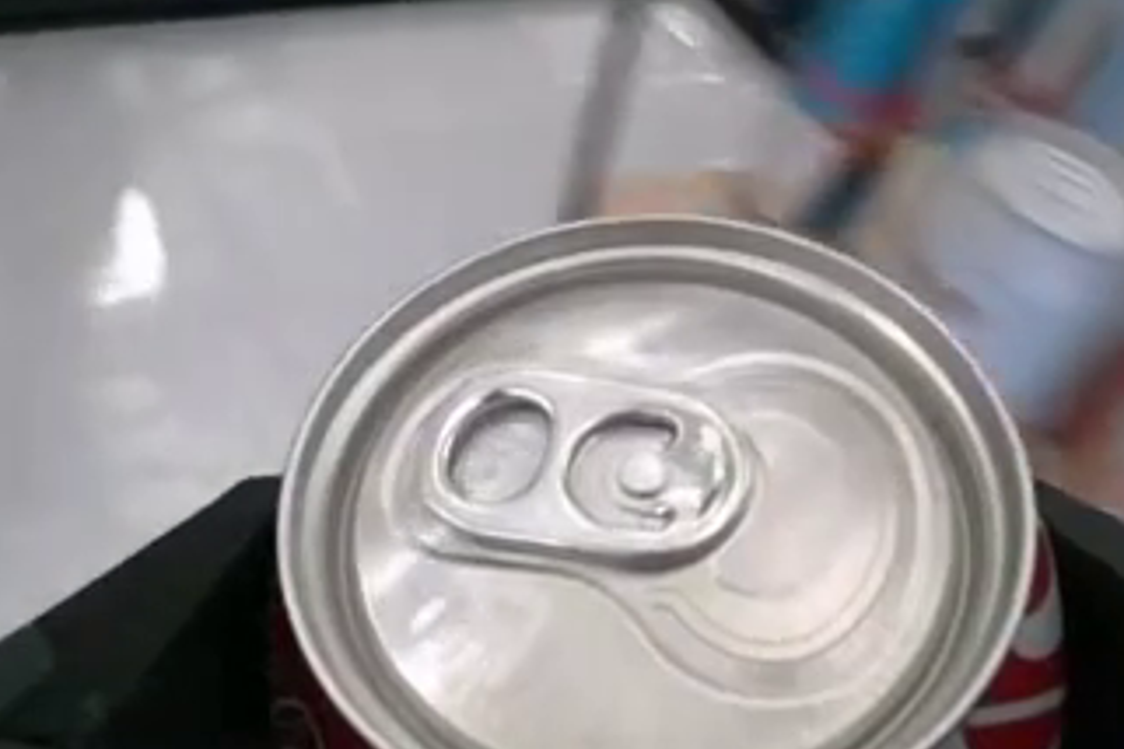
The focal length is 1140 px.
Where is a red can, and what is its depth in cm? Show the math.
Position in the image: (663, 565)
Edges: (281, 600), (1055, 600)
Apparent size = 1055 - 281 = 774 px
Physical size ≈ 5.7 cm
Depth = focal length · physical size / apparent size = 1140 · 5.7 / 774 = 8.4 cm
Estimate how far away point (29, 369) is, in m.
0.393
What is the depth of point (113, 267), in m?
0.433
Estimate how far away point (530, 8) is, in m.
0.623
